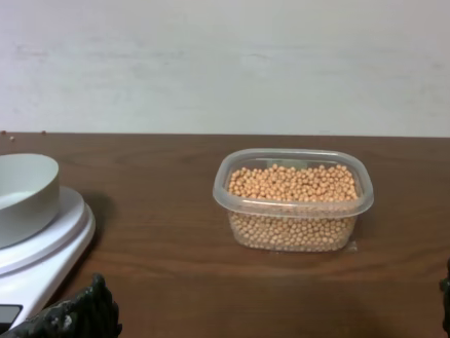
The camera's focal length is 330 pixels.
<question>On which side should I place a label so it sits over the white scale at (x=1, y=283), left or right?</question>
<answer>left</answer>
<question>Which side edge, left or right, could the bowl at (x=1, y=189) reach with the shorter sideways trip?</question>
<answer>left</answer>
